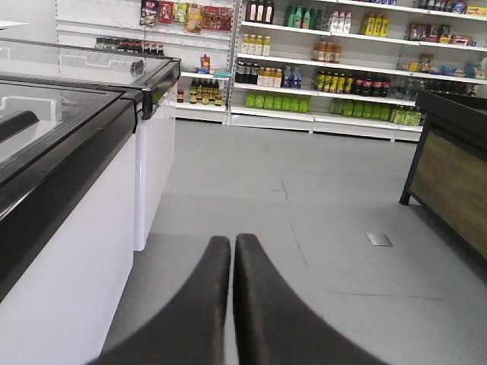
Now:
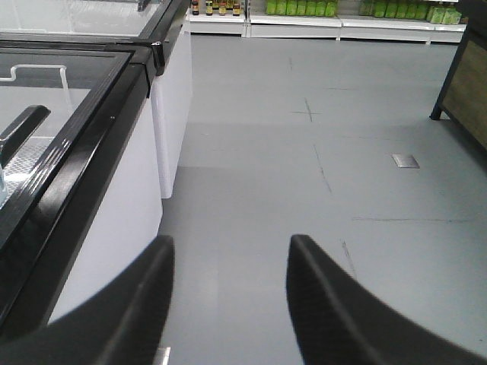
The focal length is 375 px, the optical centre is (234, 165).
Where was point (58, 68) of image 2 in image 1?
[48, 102]
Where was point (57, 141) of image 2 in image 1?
[43, 136]
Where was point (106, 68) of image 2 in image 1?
[96, 100]
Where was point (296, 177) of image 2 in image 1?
[272, 249]
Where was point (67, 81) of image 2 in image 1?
[56, 109]
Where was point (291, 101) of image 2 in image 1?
[268, 180]
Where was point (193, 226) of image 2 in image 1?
[162, 293]
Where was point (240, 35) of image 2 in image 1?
[221, 122]
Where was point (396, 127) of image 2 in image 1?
[368, 209]
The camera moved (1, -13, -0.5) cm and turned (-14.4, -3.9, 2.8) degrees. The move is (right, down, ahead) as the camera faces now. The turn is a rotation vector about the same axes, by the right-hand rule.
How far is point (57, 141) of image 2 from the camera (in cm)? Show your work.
Same point in image 1: (43, 136)
Lens distortion: small
Without the rotation = (43, 136) rotated by (14.4, 3.9, -2.8) degrees = (62, 49)
Parallax in y = 49 - 141 = -92 px
Pixels from centre = 49 - 165 = -116 px
Depth = (focal length * move down - pixels from centre * move ahead) / parallax = (375 * (-13) - (-116) * (-0.5)) / (-92) = (-4875 - 58) / (-92) = -4933 / (-92) = 53.6 cm
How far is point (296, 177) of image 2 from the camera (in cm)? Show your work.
Same point in image 1: (272, 249)
Lens distortion: small
Without the rotation = (272, 249) rotated by (14.4, 3.9, -2.8) degrees = (299, 151)
Parallax in y = 151 - 177 = -26 px
Pixels from centre = 151 - 165 = -14 px
Depth = (focal length * move down - pixels from centre * move ahead) / parallax = (375 * (-13) - (-14) * (-0.5)) / (-26) = (-4875 - 7) / (-26) = -4882 / (-26) = 187.8 cm
